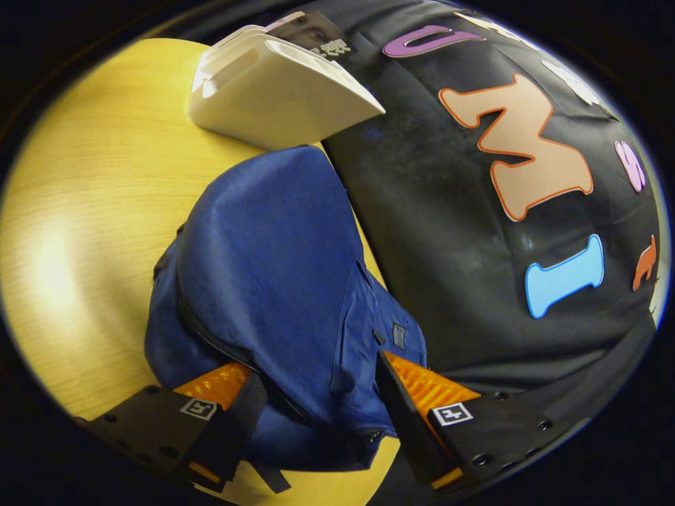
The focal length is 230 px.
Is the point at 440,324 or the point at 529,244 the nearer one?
the point at 529,244

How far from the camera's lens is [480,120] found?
0.324 m

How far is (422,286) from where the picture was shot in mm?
477

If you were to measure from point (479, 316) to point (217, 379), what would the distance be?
537 mm

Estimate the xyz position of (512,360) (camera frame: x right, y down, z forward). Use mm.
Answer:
(484, 328, 407)

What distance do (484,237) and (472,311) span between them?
0.194 meters

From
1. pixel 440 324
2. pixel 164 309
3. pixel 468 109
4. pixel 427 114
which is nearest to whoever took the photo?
pixel 164 309

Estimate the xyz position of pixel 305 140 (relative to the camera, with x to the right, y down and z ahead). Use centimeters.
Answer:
(-4.4, -17.5, 27.3)

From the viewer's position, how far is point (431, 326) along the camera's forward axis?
48.7 centimetres

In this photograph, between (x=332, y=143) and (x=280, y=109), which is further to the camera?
(x=332, y=143)

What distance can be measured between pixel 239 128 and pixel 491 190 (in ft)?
1.521

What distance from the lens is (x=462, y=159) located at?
0.384 meters

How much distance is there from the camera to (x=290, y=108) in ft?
0.623

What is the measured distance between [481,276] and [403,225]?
0.218 meters

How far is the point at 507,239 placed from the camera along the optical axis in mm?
382

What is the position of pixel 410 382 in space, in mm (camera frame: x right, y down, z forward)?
(37, 73, 90)

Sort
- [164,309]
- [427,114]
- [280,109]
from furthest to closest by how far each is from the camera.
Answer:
[427,114], [280,109], [164,309]

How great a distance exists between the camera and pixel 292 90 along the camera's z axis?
0.159 m

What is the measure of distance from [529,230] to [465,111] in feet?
1.054

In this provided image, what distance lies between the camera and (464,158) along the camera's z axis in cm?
38.2

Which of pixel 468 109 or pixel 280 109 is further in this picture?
pixel 468 109

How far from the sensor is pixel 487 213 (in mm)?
391
